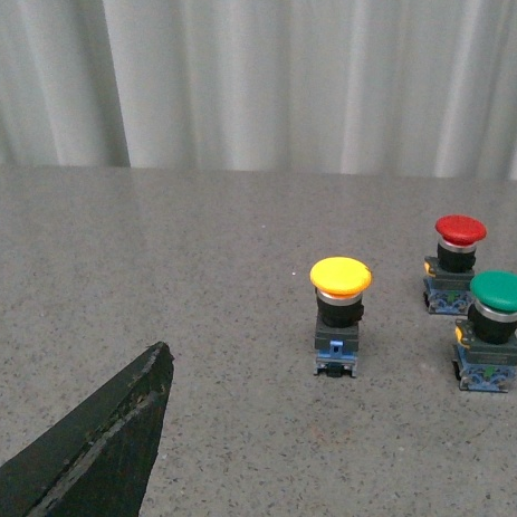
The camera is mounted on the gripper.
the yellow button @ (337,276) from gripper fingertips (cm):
18.0
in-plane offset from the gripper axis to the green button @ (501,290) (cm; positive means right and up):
[+10.5, -8.1]
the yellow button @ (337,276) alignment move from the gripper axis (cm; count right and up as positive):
[+0.8, -8.2]
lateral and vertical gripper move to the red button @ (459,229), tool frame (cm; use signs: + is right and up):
[+10.4, -8.2]
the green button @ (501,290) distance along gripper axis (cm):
14.2
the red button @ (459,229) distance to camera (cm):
33.8
